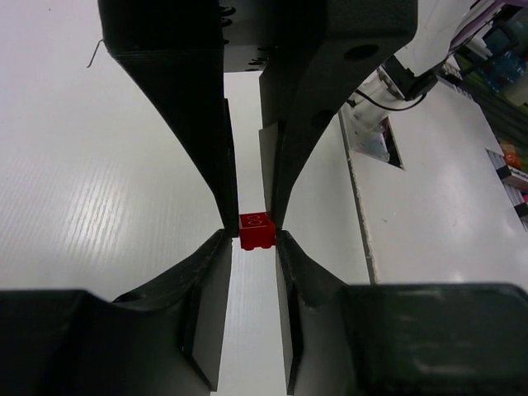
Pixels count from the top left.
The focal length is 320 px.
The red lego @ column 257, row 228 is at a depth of 14 centimetres.
